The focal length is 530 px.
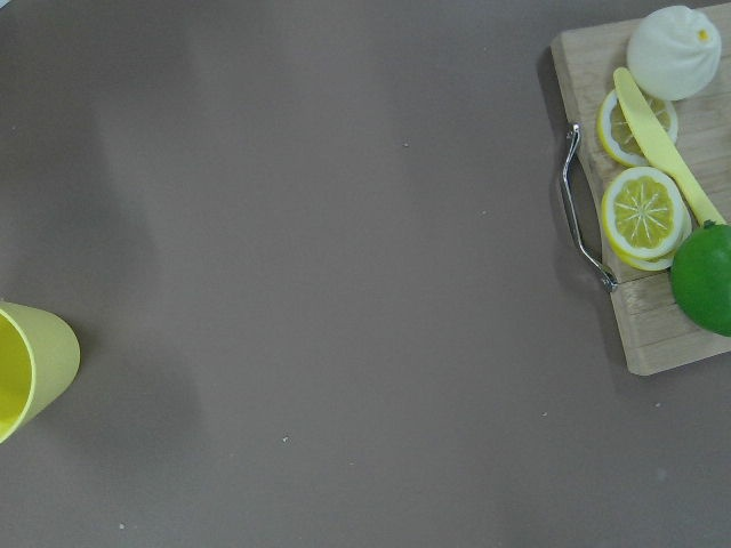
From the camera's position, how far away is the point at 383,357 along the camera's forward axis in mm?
351

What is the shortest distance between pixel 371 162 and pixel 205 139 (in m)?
0.111

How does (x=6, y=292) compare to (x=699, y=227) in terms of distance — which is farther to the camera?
(x=6, y=292)

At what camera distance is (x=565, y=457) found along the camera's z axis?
1.157ft

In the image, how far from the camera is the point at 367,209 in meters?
0.351

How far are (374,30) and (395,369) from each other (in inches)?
8.83

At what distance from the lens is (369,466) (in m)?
0.351

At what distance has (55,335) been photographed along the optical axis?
309 millimetres

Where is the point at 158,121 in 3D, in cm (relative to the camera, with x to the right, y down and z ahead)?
(-13.7, -10.2, 34.9)

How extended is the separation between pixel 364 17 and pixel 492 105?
0.336 feet

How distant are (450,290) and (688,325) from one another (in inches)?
6.27

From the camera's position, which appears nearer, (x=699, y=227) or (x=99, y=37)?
(x=699, y=227)

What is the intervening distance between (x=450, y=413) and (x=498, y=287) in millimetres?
90

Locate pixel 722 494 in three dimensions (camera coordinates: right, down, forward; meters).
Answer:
(0.239, 0.146, 0.354)

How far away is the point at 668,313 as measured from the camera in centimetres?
35.1

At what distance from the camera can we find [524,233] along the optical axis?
1.155 feet

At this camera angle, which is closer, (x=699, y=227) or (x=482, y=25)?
(x=699, y=227)

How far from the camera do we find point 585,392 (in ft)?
1.157

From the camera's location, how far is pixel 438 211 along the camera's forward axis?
35.1 cm

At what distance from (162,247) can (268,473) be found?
16.5 cm

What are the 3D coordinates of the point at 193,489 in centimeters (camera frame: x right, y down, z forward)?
(-11.4, 14.0, 35.0)
